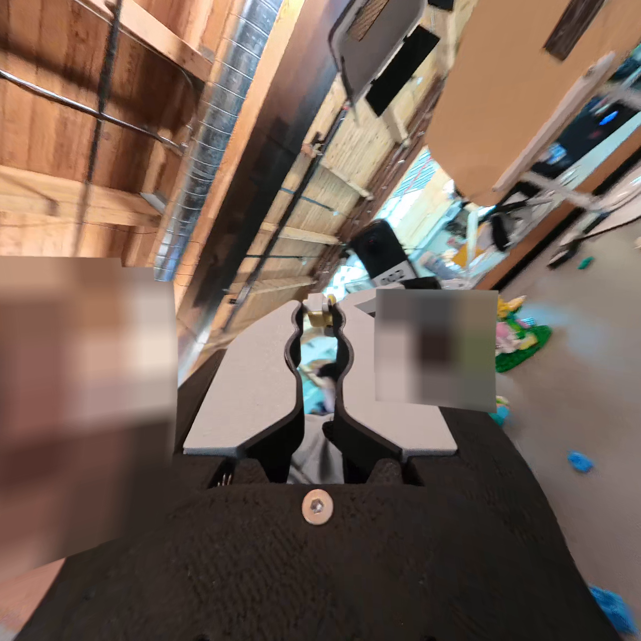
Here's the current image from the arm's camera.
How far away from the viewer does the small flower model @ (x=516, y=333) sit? 330 millimeters
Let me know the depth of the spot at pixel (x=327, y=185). 4938 millimeters
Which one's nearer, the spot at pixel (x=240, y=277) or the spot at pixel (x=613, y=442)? The spot at pixel (x=613, y=442)
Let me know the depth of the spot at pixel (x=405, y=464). 62 millimeters
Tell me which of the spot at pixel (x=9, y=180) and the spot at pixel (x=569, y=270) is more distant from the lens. The spot at pixel (x=9, y=180)
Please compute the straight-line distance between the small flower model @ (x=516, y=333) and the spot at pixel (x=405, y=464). 347 millimeters
